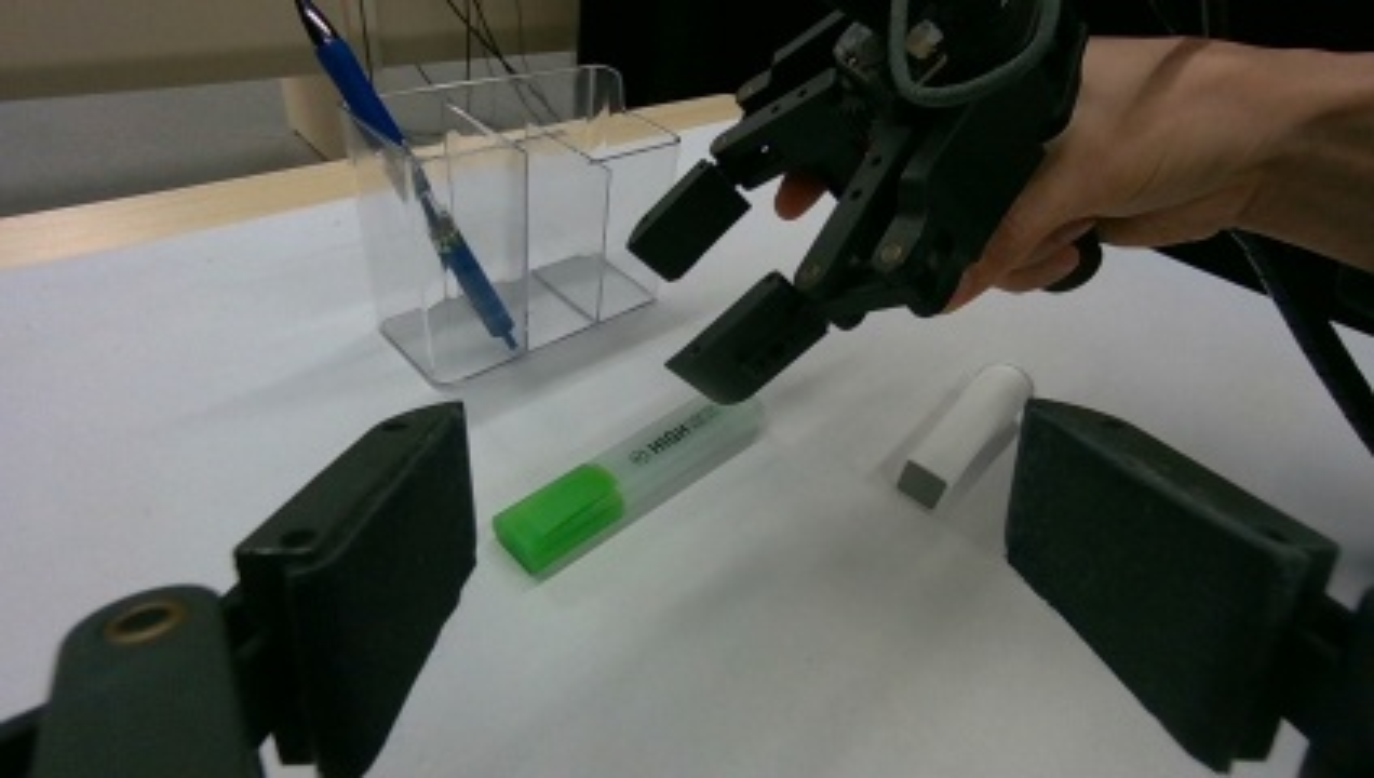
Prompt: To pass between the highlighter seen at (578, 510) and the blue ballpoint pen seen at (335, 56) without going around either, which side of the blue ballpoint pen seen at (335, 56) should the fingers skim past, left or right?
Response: Right

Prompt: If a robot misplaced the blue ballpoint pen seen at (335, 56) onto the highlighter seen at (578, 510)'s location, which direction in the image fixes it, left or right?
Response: Left

